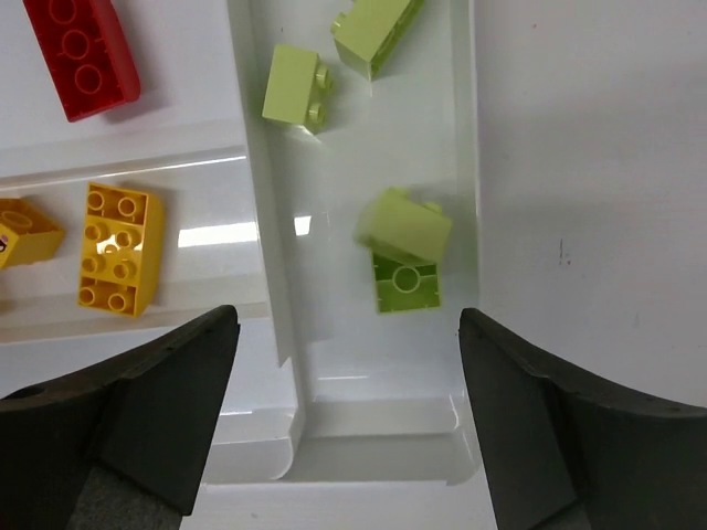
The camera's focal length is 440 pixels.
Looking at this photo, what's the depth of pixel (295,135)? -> ~22.0 centimetres.
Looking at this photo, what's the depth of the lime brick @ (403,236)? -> ~20.4 centimetres.
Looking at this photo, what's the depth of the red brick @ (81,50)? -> ~19.8 centimetres.
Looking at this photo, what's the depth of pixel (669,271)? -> ~22.2 centimetres.
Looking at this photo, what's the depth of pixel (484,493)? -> ~24.6 centimetres.
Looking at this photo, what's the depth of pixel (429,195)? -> ~22.1 centimetres.
